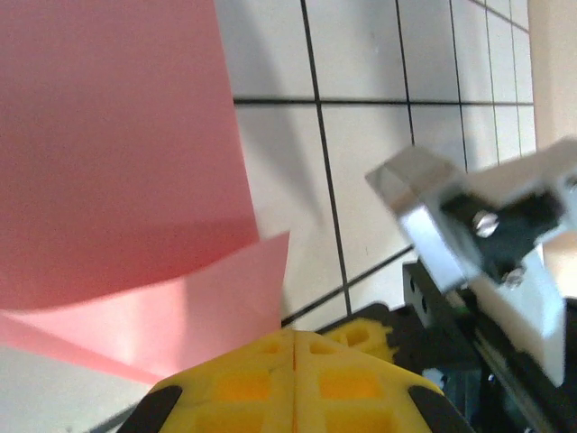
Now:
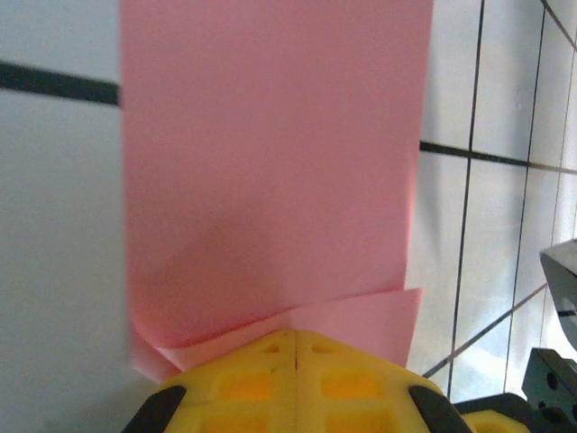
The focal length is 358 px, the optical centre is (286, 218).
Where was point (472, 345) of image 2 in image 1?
[372, 276]
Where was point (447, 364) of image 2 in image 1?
[341, 294]
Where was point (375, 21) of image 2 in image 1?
[152, 4]
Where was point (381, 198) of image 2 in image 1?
[205, 154]
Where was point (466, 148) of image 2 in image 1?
[311, 97]
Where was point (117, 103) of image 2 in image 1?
out of view
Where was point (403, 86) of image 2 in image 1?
[206, 54]
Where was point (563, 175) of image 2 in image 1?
[465, 107]
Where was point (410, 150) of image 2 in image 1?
[232, 108]
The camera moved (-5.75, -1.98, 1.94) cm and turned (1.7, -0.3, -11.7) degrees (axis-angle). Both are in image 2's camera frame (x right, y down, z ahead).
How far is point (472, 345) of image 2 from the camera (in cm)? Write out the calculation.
Match in image 1: (372, 276)
Lens distortion: small
With the camera's turn undone = (372, 276) rotated by (-1.7, 0.3, 11.7) degrees = (360, 304)
Disparity in x = 360 - 472 = -112 px
Pixels from centre = 360 - 286 = 74 px
Depth = (focal length * move right - pixels from centre * move ahead) / disparity = (358 * (-5.75) - 74 * 1.94) / (-112) = (-2058.5 - 143.56) / (-112) = -2202.06 / (-112) = 19.7 cm
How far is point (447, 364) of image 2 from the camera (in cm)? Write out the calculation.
Match in image 1: (341, 294)
Lens distortion: small
With the camera's turn undone = (341, 294) rotated by (-1.7, 0.3, 11.7) degrees = (326, 315)
Disparity in x = 326 - 447 = -121 px
Pixels from centre = 326 - 286 = 40 px
Depth = (focal length * move right - pixels from centre * move ahead) / disparity = (358 * (-5.75) - 40 * 1.94) / (-121) = (-2058.5 - 77.6) / (-121) = -2136.1 / (-121) = 17.7 cm
